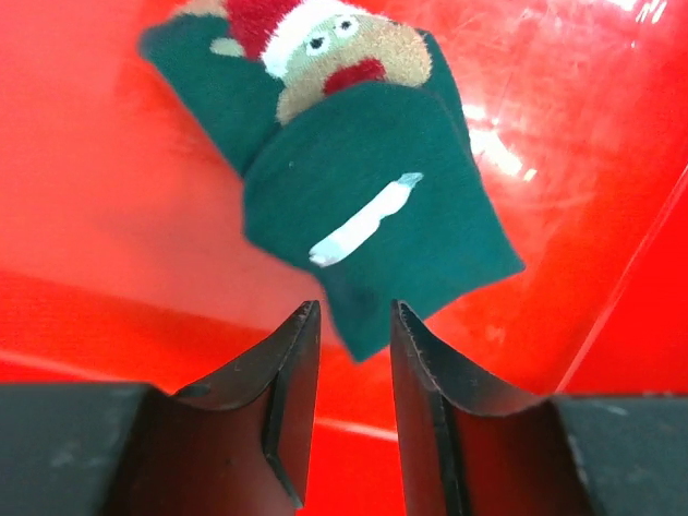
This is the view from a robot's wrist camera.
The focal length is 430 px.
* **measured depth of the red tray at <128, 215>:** 18 centimeters
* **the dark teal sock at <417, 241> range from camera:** 16 centimeters
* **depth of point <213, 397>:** 7 centimeters
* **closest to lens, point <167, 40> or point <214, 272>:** point <167, 40>
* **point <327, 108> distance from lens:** 13 centimeters
